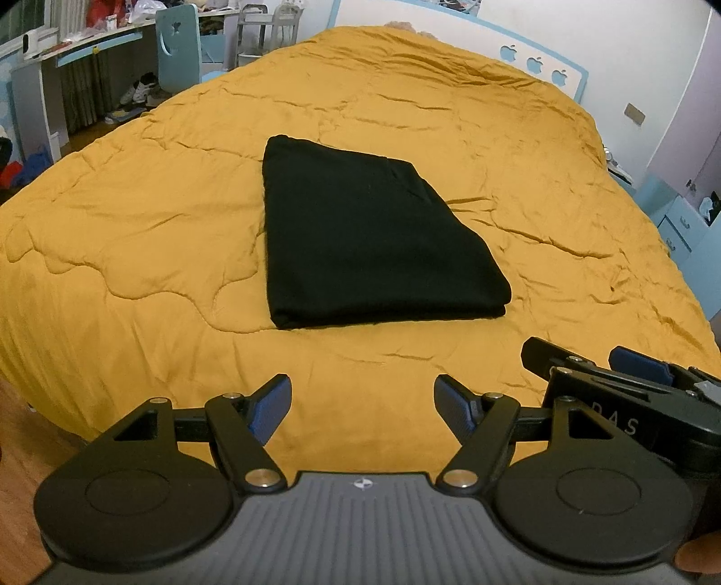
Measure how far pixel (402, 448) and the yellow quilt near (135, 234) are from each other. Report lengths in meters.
The distance is about 0.340 meters.

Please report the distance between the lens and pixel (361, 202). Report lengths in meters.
It's 0.452 meters away.

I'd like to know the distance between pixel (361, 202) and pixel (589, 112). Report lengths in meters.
Straight line: 2.137 meters.

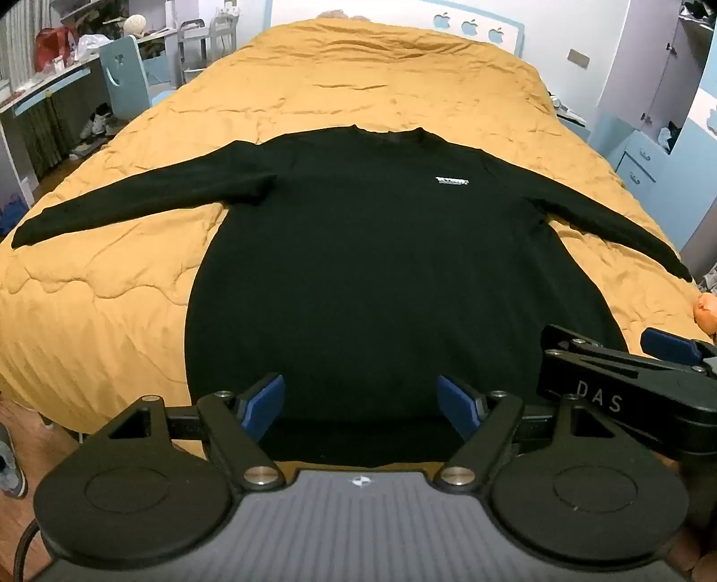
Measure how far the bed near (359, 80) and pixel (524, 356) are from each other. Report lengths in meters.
The distance is about 1.253 meters.

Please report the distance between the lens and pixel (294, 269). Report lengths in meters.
It's 0.439 meters away.

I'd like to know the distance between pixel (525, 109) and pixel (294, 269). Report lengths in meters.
Straight line: 1.385 meters.

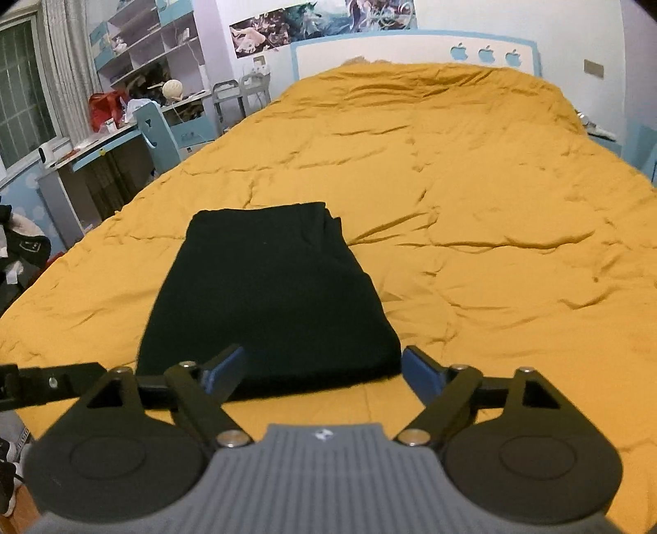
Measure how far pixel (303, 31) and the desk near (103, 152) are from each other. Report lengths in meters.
The distance is about 1.671 meters.

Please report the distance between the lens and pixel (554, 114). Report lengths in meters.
It's 1.025 meters away.

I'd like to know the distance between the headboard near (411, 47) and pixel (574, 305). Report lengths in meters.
Straight line: 1.899 meters.

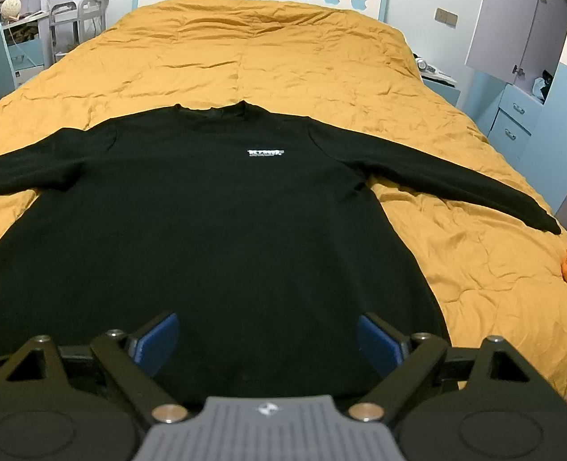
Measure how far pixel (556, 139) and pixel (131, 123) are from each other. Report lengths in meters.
The distance is about 1.842 meters.

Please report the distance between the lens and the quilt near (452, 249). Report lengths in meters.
It's 0.450 meters away.

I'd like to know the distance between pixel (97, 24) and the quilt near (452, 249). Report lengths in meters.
Straight line: 2.240 meters.

